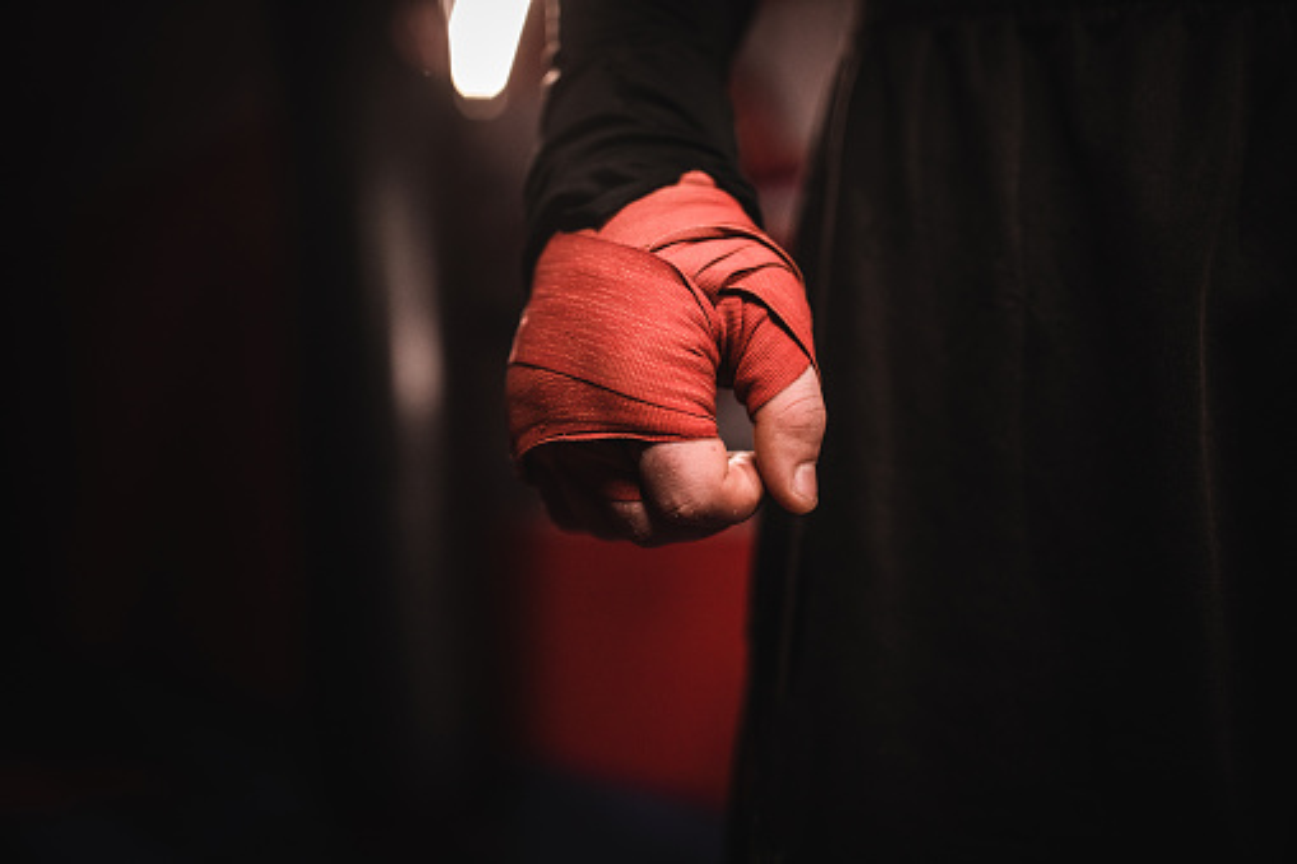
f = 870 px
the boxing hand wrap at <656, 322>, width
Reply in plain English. 11.5 centimeters wide.
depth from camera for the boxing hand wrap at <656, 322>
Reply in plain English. About 31.0 centimeters.
